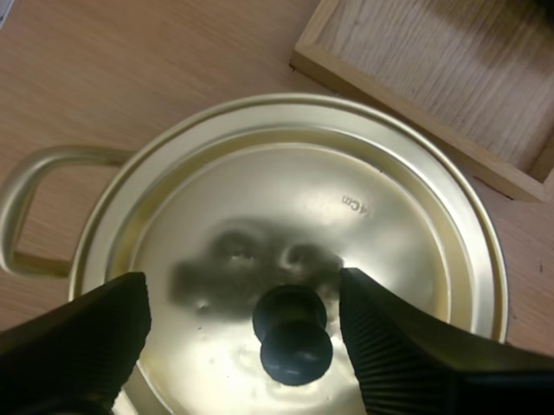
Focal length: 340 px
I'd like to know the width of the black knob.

20mm

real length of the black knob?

35mm

